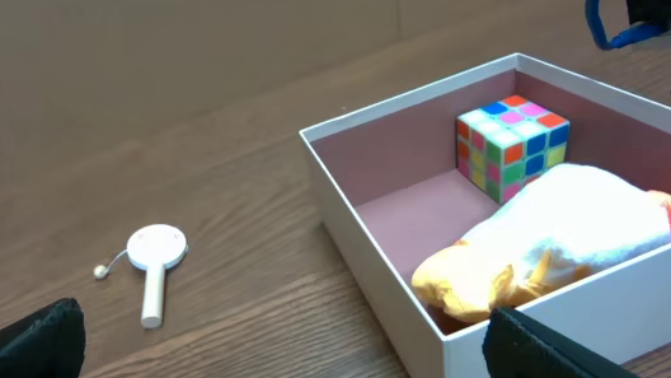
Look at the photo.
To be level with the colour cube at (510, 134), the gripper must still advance 0.215 m.
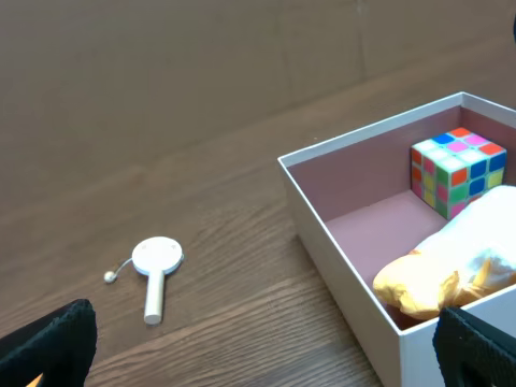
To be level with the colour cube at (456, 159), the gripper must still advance 0.216 m.
